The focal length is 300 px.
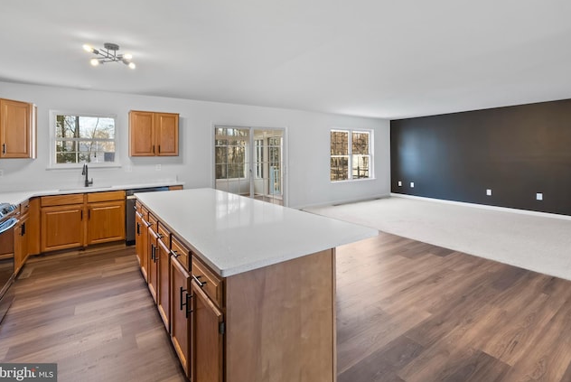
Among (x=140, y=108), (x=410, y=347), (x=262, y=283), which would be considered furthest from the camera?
(x=140, y=108)

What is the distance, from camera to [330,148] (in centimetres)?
773

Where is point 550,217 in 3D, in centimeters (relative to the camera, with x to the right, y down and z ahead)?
(532, 53, 605)

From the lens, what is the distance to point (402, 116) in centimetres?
819

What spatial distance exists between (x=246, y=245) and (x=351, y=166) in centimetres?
736

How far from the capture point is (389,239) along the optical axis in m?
4.56

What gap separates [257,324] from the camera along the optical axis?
49.6 inches

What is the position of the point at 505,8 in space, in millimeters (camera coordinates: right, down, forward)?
(1644, -1364, 2248)

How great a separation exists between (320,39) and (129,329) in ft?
9.58

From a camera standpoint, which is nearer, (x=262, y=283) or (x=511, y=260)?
(x=262, y=283)

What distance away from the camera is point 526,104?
6.25m

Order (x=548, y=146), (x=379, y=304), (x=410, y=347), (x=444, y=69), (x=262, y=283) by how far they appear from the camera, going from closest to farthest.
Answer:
(x=262, y=283), (x=410, y=347), (x=379, y=304), (x=444, y=69), (x=548, y=146)

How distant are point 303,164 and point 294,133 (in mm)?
782

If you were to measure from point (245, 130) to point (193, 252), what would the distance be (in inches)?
201

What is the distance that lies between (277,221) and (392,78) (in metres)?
3.24

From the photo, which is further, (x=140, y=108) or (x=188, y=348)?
(x=140, y=108)

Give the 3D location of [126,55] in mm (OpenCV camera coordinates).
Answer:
(-1666, -1424, 3136)

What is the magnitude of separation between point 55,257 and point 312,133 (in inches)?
217

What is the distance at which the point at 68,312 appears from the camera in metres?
2.48

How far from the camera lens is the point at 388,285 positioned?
296 cm

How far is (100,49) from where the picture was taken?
117 inches

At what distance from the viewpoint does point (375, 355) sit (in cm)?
195

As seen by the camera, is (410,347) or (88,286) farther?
(88,286)
